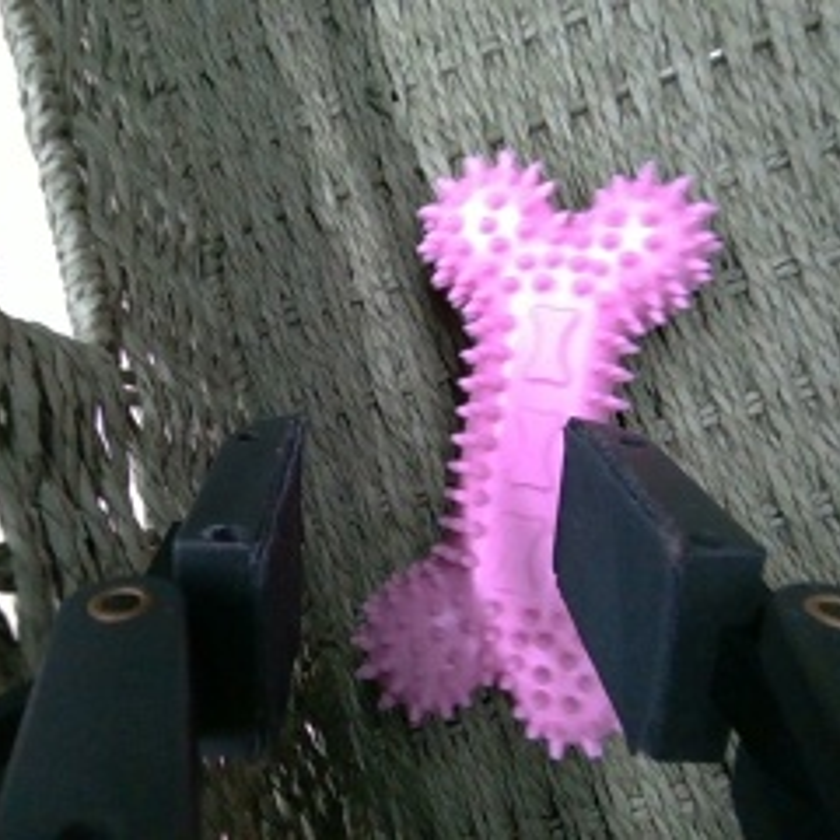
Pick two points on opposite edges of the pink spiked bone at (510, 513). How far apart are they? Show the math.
True size ≈ 9.1 cm
Edge pixels: (474, 691), (571, 214)
Size in the image = √((571 − 474)² + (691 − 214)²) = 487 px
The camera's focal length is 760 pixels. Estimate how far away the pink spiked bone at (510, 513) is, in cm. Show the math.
Distance = focal length × true size ÷ size in the image = 760 × 9.1 ÷ 487 = 14.2 cm
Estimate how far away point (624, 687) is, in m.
0.080
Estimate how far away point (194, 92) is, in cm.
19.6
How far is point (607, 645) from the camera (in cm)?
8.5
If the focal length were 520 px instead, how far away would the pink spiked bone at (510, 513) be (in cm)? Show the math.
Distance = focal length × true size ÷ size in the image = 520 × 9.1 ÷ 487 = 9.7 cm
